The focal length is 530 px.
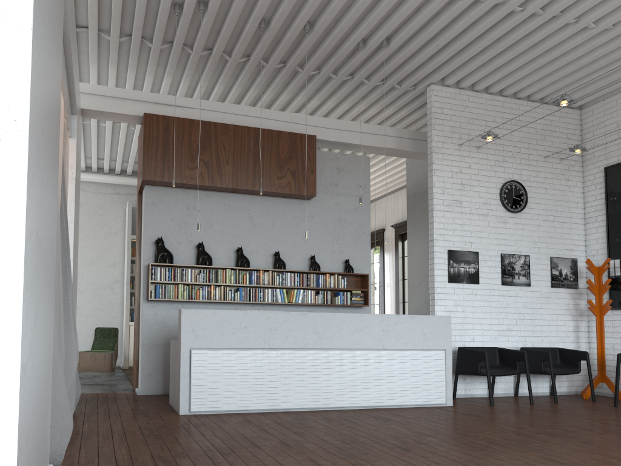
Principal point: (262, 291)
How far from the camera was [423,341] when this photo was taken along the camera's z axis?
21.9 feet

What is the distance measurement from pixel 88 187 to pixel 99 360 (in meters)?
4.21

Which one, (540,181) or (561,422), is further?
(540,181)

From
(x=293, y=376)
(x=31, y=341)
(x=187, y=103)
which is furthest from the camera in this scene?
(x=187, y=103)

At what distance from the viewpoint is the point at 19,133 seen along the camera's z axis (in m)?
2.05

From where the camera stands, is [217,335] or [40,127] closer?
[40,127]

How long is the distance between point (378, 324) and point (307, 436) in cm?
226

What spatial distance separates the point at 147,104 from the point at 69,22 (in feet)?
10.7

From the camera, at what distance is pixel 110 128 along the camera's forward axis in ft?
32.1

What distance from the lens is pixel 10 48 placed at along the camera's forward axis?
2056 mm

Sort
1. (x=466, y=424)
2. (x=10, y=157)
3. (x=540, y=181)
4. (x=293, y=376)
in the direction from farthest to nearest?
(x=540, y=181) → (x=293, y=376) → (x=466, y=424) → (x=10, y=157)

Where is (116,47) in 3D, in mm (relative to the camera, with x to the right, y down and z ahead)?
(-1856, -3177, 6914)

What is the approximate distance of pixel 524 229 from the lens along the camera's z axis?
26.6 ft

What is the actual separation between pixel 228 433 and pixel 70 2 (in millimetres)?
3860

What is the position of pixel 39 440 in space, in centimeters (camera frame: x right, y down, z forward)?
(-117, 77, 277)

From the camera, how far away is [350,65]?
287 inches

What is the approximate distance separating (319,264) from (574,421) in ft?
12.7

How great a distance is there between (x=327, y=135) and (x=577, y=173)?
159 inches

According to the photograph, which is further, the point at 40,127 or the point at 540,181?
the point at 540,181

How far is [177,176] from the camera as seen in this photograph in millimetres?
7356

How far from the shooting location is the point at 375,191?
549 inches

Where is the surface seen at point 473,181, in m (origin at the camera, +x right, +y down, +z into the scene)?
(3.16, -1.64, 7.87)

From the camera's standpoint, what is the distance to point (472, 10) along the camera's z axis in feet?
19.9
